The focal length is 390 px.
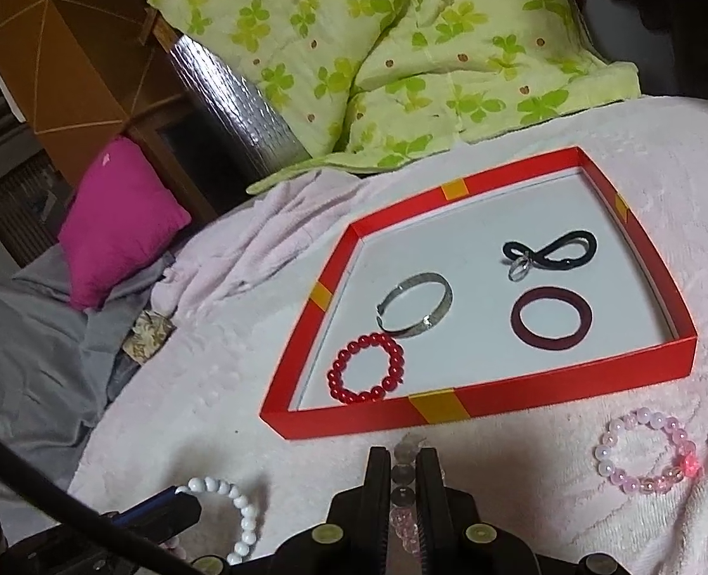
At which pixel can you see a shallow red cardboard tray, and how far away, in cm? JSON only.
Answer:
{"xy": [524, 388], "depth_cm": 17.1}

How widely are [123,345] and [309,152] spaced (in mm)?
608

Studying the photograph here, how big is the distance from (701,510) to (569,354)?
0.114 m

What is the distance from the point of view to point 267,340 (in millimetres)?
413

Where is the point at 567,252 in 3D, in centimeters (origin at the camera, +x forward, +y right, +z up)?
(25.3, 15.3, 3.1)

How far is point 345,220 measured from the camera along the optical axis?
0.595 meters

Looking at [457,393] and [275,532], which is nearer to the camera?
[457,393]

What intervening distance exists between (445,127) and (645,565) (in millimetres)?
704

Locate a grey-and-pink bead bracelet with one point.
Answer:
[405, 474]

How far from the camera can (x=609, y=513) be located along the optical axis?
0.386 feet

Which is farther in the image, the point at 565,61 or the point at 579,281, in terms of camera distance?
the point at 565,61

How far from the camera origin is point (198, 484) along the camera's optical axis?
189mm

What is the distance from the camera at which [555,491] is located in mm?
141

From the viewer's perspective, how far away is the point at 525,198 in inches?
13.43

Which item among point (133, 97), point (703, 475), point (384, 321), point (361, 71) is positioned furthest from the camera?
point (133, 97)

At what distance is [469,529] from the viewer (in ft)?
0.228

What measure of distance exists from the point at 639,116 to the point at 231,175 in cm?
104.8

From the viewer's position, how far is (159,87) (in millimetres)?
952

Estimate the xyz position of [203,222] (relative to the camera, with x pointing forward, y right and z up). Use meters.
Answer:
(1.003, -0.409, 0.187)
